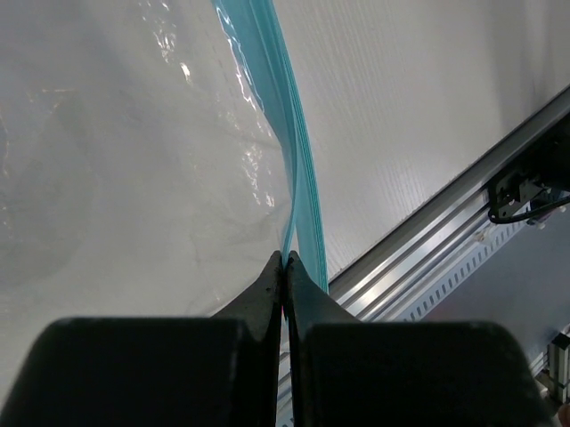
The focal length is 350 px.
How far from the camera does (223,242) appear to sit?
10.70 inches

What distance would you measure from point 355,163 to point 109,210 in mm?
199

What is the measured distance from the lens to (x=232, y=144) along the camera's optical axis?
0.247 meters

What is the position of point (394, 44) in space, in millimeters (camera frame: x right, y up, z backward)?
(87, 140, -281)

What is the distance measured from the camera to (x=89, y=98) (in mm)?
201

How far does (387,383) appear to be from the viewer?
3.0 centimetres

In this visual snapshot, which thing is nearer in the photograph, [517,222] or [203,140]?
[203,140]

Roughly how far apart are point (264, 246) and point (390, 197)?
139mm

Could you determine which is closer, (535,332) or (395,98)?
(395,98)

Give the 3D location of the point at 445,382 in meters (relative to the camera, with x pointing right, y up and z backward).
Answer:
(0.014, -0.015, -0.030)

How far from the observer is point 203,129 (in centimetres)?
23.5

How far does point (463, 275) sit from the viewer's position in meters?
0.449

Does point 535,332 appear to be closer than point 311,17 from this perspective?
No

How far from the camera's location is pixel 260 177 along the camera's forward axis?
0.266m

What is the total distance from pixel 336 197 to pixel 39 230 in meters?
0.221

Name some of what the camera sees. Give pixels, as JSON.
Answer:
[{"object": "zipper", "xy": [298, 178]}]

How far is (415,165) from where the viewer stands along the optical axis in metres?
0.342

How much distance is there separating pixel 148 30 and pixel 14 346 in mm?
222
